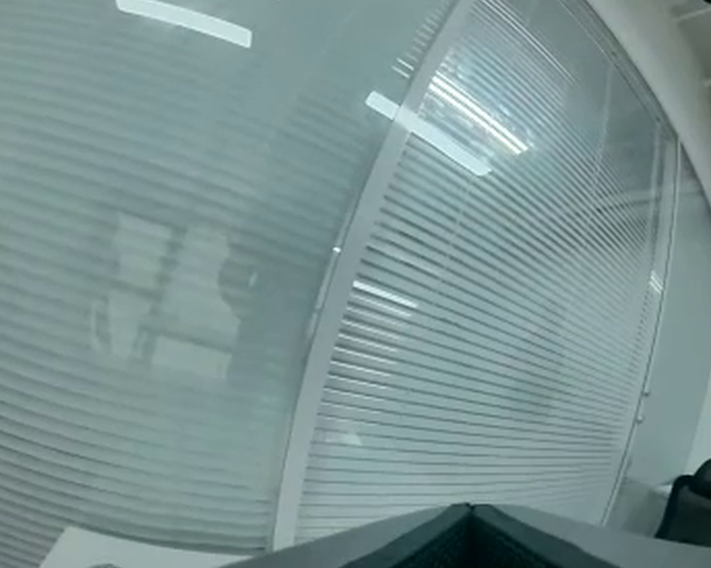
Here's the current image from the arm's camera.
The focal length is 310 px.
The distance between the lens and point x=348, y=155 is 486 mm.
Measured from the camera, point x=598, y=127 sits behind point x=517, y=253 by 111 mm.
The image puts point x=360, y=438 at a depth of 462 mm.
The estimated depth of point x=195, y=298 from the camera is 416 mm.
Behind point x=484, y=248, at a greater camera distance, sits point x=637, y=447, by 138 mm.
The distance separating point x=360, y=438 and point x=517, y=253 is roughly 458 mm.
The vector from point x=348, y=155 to point x=637, y=447 has a length of 1246 mm.
